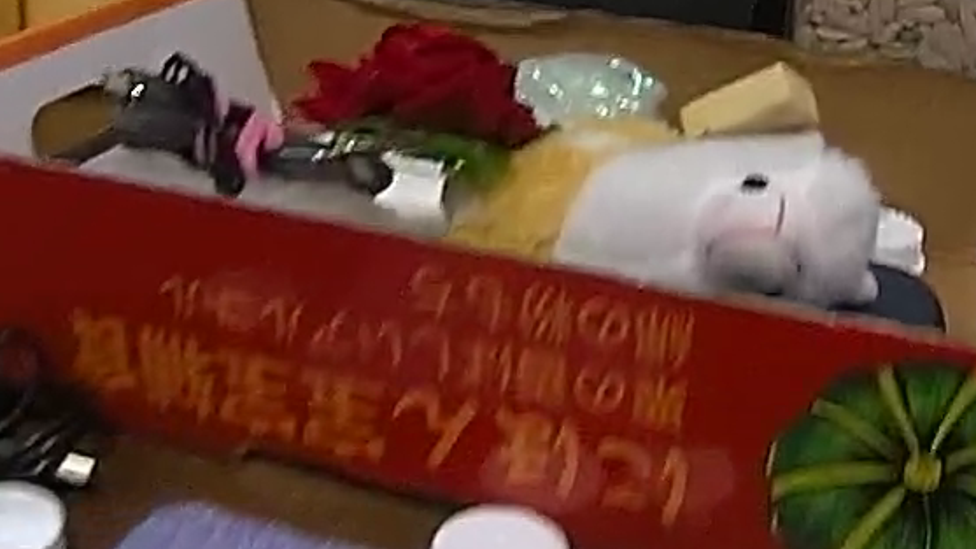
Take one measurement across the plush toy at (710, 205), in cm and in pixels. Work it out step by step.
True size ~ 7.7 cm
Endpoints: (579, 189), (876, 227)
Size in pixels = sqrt((876 - 579)**2 + (227 - 189)**2) = 299 px
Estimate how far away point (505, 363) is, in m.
0.27
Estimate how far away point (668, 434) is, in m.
0.27
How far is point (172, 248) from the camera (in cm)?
28.6
